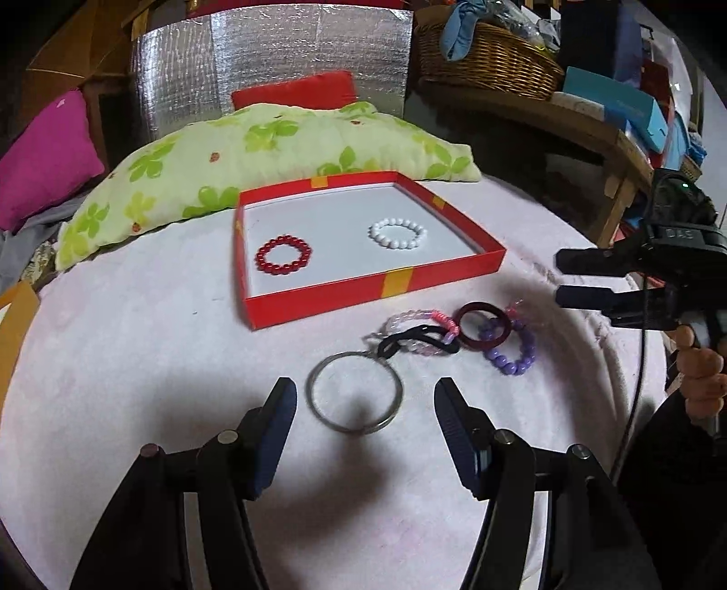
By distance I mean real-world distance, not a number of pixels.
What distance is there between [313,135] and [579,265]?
0.44 m

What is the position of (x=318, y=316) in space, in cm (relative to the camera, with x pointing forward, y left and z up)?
(23.2, 3.7, -0.4)

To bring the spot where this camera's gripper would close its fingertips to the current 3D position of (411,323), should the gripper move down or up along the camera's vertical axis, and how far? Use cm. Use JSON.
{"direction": "up", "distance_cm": 2.5}

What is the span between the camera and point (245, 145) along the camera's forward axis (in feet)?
1.22

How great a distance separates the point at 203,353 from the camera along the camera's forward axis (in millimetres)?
199

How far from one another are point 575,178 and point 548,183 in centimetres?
11.6

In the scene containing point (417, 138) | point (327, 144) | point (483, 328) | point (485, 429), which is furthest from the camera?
point (417, 138)

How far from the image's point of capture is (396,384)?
7.45 inches

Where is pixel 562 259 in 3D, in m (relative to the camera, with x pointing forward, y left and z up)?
(0.148, -0.132, 0.035)

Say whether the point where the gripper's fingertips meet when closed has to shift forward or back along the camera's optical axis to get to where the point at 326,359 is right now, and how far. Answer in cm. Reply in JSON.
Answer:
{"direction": "forward", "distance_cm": 7.2}

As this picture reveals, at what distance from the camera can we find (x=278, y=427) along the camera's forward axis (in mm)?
86

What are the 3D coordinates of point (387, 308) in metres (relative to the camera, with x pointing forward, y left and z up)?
(0.240, -0.021, 0.003)

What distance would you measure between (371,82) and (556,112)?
0.68m

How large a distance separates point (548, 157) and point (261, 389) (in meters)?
1.04

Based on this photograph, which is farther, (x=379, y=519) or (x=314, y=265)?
(x=314, y=265)

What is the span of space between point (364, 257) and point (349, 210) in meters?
0.12

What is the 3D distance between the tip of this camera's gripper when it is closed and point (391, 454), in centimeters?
6.1

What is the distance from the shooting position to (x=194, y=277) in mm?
268

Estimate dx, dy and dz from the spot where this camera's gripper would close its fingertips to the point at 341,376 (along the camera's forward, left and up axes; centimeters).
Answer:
(6.2, 1.5, -1.1)

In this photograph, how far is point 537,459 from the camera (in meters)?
0.06

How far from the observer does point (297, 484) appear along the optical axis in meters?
0.14

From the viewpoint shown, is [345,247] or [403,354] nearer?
[403,354]

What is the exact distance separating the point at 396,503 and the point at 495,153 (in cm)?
119.5

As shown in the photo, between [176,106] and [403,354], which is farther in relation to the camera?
[176,106]

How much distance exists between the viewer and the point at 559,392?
0.18m

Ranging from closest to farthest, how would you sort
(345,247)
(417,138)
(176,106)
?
(345,247) < (417,138) < (176,106)

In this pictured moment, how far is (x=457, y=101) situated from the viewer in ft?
2.18
